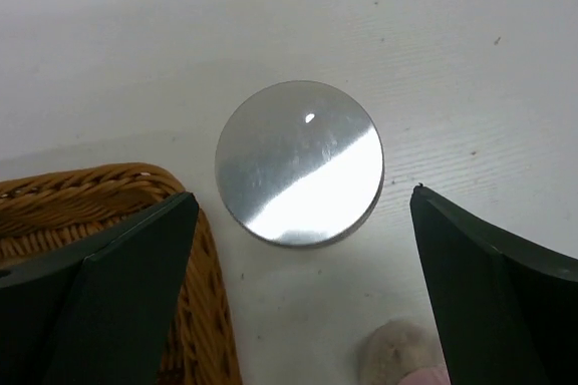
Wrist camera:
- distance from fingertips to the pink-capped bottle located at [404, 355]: 6.4 in
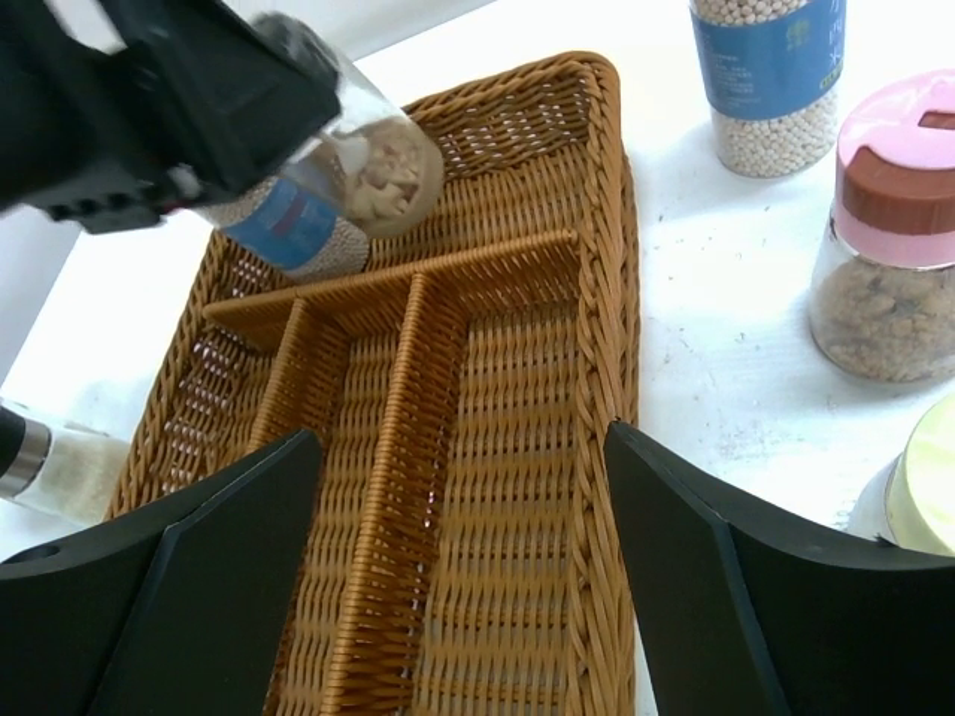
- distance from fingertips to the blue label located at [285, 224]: 9.9 in
